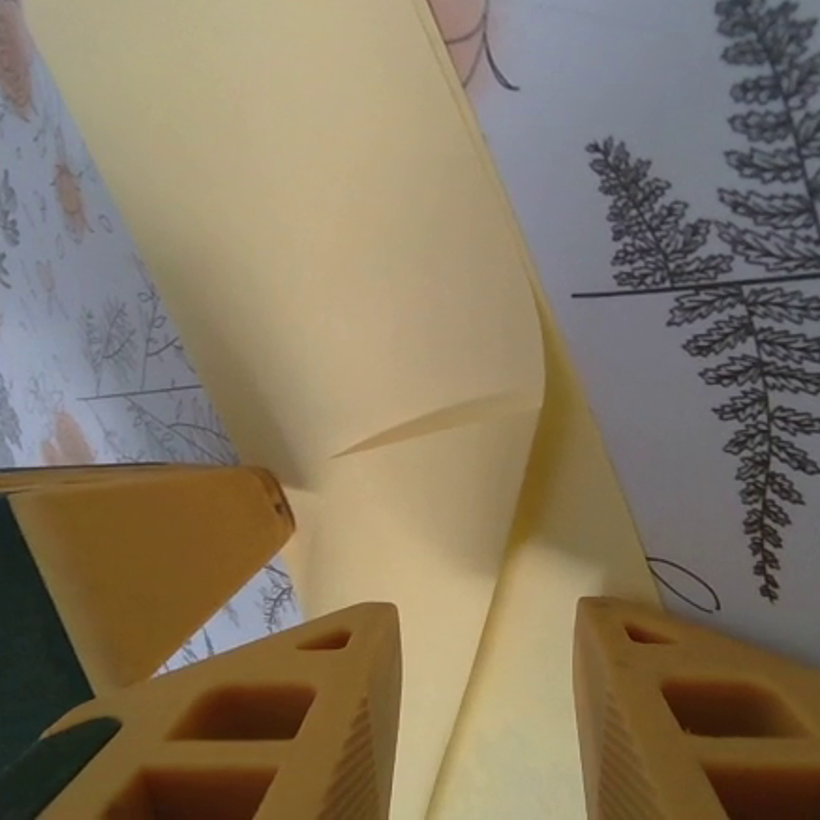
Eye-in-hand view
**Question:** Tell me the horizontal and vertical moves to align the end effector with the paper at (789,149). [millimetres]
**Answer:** right by 25 millimetres, up by 61 millimetres

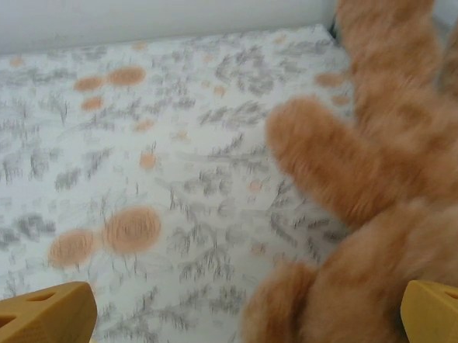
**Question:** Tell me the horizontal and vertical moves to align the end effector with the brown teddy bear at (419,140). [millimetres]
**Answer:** right by 97 millimetres, up by 19 millimetres

